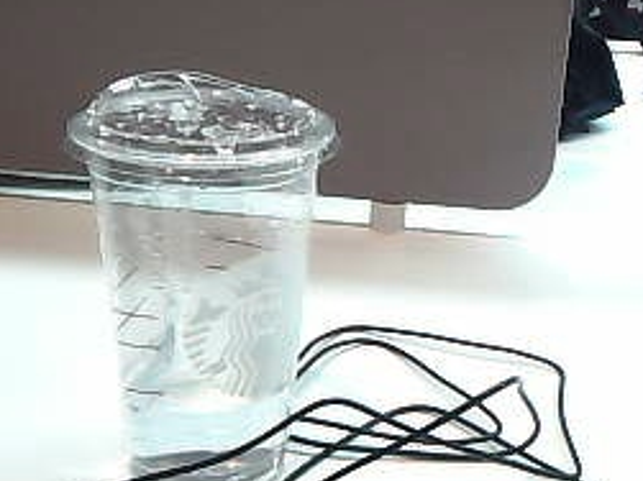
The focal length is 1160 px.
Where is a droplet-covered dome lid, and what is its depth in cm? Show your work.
Position in the image: (167, 124)
Endpoints: (73, 118), (334, 132)
Size in the image = sqrt((334 - 73)^2 + (132 - 118)^2) = 261 px
Actual size: about 9.2 cm
Depth = focal length * actual size / size in the image = 1160 * 9.2 / 261 = 40.9 cm
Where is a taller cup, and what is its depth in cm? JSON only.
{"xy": [203, 165], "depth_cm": 38.8}
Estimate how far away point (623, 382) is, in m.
0.571
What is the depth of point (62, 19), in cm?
69.3
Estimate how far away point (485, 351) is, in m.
0.591
